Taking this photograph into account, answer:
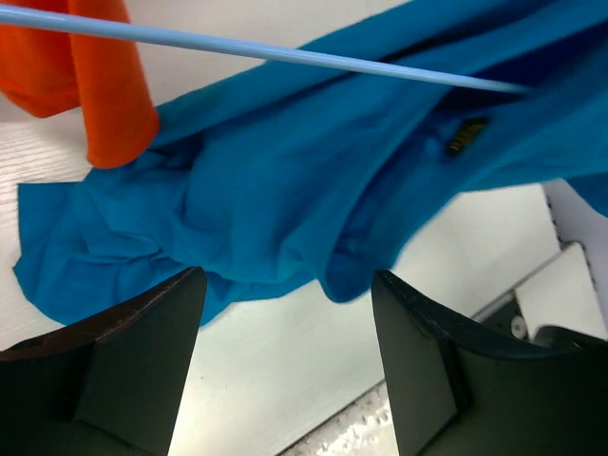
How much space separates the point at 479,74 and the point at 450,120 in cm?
2.1

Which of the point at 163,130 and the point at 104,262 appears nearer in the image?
the point at 163,130

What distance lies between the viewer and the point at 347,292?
19.2cm

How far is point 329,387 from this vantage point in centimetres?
39.4

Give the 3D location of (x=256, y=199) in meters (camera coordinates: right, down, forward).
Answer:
(-0.025, -0.019, 0.215)

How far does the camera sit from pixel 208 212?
27.4 cm

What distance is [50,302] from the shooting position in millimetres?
273

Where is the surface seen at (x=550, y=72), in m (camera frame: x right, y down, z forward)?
(0.085, -0.055, 0.125)

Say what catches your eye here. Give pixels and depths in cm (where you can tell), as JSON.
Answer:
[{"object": "hanger bar", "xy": [285, 54]}, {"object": "t-shirt", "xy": [285, 180], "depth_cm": 20.1}]

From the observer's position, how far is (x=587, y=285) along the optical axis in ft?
2.002

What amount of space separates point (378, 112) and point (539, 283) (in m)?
0.525

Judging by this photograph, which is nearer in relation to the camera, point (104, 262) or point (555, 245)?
point (104, 262)

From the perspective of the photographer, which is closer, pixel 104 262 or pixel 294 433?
pixel 104 262

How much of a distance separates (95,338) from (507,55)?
0.142 meters

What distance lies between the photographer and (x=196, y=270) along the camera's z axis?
5.64 inches

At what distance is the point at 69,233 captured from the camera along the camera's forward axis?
0.266 meters

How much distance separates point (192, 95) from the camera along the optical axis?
22.7cm

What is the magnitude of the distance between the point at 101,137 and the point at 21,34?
0.054 meters
